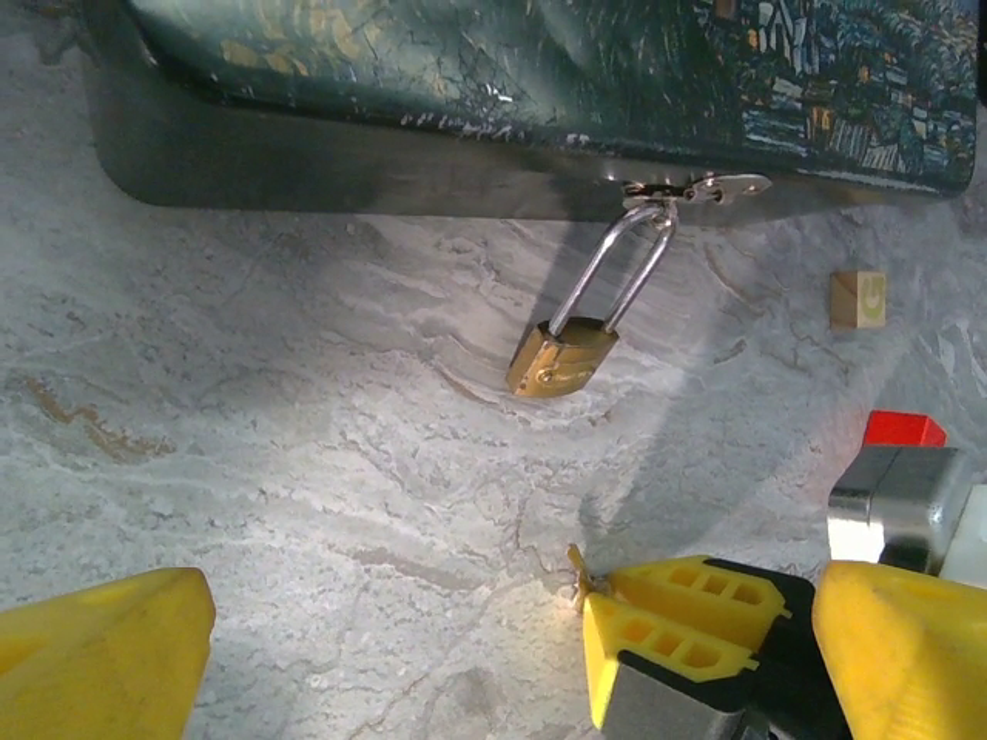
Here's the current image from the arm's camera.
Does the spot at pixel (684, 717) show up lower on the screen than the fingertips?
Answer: yes
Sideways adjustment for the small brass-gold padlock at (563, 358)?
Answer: 1.7 cm to the right
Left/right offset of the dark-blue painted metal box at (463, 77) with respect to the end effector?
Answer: 0.7 cm to the left
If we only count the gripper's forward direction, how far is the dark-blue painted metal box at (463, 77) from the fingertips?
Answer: 3.0 cm
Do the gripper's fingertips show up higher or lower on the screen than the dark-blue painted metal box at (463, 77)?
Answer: lower
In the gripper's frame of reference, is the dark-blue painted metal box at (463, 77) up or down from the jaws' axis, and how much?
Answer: 7.2 cm up
